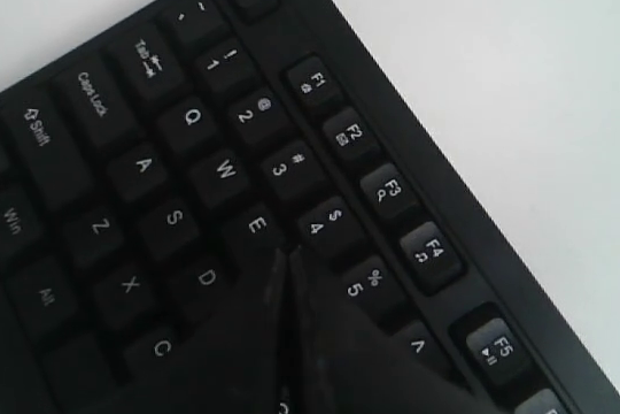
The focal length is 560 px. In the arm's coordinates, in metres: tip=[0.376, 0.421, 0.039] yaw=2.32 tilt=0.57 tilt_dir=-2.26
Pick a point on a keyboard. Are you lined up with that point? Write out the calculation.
Keyboard: pixel (100, 202)
Where the gripper would land: (291, 312)
Offset right in the picture ≈ -0.054 m
Offset up in the picture ≈ 0.028 m
Picture right, in the arm's axes = (cos(yaw), sin(yaw)) = (cos(2.32), sin(2.32)) = (-0.681, 0.732)
Picture up, in the arm's axes = (-sin(yaw), cos(yaw)) = (-0.732, -0.681)
Move = offset right × picture right + offset up × picture up = -0.054 × (-0.681, 0.732) + 0.028 × (-0.732, -0.681) = (0.016, -0.059) m
New position = tip + move = (0.376, 0.421) + (0.016, -0.059) = (0.392, 0.362) m
Length of the move = √(0.016² + (-0.059)²) = 0.061 m
Lined up (within 0.02 m)? 0.061 ≥ 0.02, so no
